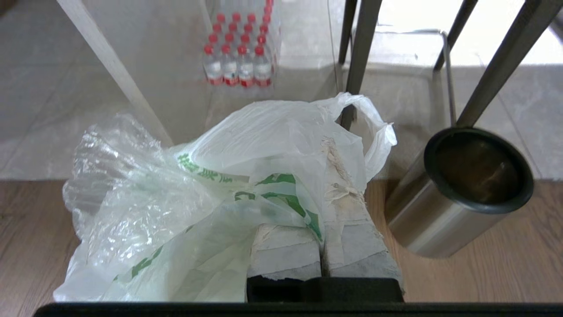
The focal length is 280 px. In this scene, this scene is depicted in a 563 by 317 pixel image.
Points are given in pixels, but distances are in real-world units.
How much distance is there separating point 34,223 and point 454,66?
1.675 m

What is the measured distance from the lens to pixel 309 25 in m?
1.398

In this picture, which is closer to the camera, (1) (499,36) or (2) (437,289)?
(2) (437,289)

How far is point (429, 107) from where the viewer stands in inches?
42.58

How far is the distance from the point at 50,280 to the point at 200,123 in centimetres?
64.0

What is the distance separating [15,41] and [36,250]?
123.9cm

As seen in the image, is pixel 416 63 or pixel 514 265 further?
pixel 416 63

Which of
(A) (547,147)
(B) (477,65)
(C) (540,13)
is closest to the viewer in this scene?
(C) (540,13)

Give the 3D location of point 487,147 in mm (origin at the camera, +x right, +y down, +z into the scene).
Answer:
(457, -29, 626)

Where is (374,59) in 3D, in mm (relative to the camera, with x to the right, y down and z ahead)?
(403, -440, 1236)

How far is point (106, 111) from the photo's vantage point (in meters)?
1.149

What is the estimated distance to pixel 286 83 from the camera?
117.8 centimetres

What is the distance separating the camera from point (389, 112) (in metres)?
1.077

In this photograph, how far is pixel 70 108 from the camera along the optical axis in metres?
1.174

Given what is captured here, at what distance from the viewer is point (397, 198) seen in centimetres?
77.5

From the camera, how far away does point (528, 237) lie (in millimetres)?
816

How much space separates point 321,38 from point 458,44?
0.625 metres

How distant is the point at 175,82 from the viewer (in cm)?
83.6

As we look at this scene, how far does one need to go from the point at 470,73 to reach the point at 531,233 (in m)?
0.683

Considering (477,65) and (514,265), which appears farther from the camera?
(477,65)

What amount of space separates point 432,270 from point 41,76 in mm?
1744

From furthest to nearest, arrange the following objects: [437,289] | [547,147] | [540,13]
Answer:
[547,147] → [437,289] → [540,13]

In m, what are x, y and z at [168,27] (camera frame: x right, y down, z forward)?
(-0.322, -0.377, 0.799)
